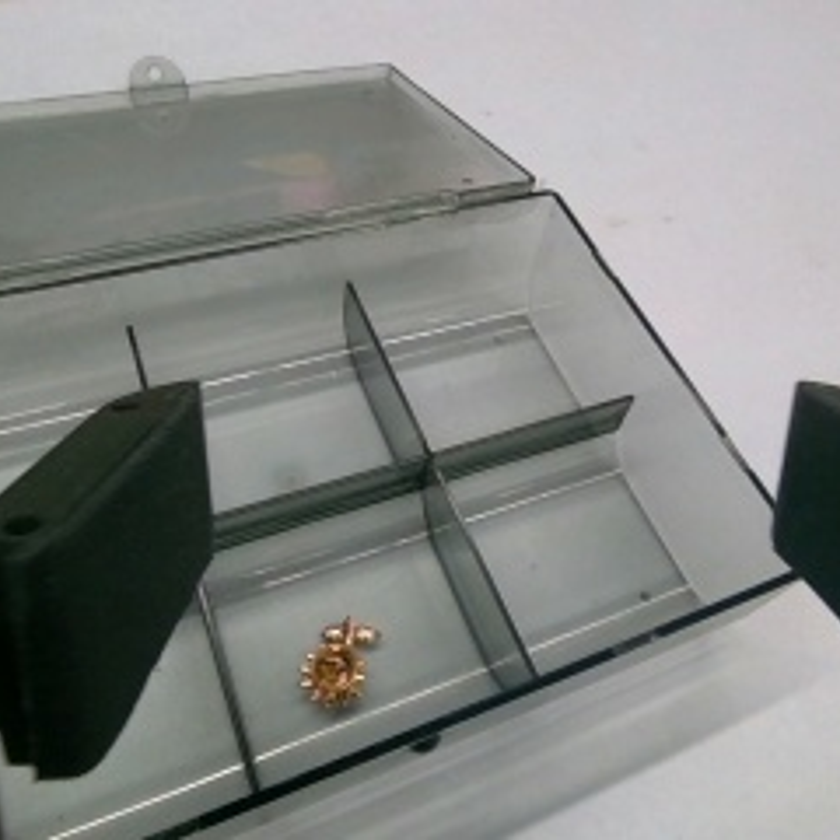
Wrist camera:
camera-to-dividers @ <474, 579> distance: 7.0in
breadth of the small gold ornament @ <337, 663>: 0.6in
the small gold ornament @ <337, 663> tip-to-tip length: 0.8in
